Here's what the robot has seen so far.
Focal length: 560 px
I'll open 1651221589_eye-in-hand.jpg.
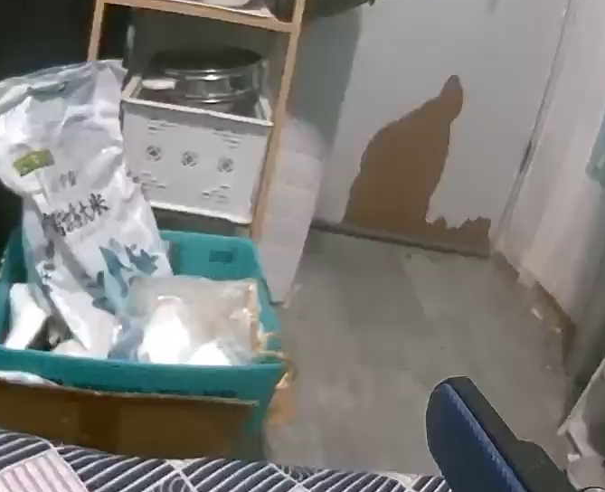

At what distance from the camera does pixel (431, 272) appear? Approx. 178.5 cm
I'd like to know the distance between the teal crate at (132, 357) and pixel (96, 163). Approx. 25.1 cm
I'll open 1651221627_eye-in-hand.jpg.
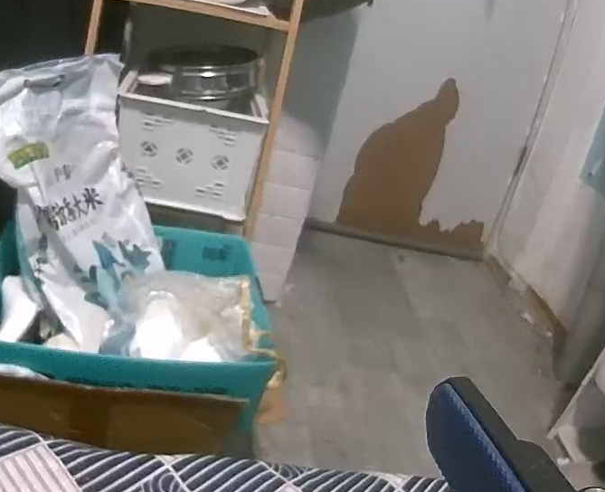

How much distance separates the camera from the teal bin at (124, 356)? Approx. 60.1 cm
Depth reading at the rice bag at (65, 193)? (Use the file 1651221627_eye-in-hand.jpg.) Approx. 63.0 cm
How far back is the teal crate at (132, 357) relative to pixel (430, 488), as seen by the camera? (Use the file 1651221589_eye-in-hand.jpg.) Approx. 13.7 cm
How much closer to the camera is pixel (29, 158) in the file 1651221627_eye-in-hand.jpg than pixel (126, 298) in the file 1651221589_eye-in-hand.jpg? 8.5 cm
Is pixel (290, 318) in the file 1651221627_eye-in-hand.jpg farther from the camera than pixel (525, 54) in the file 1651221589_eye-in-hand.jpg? No
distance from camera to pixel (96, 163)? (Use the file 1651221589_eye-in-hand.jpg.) Approx. 67.0 cm
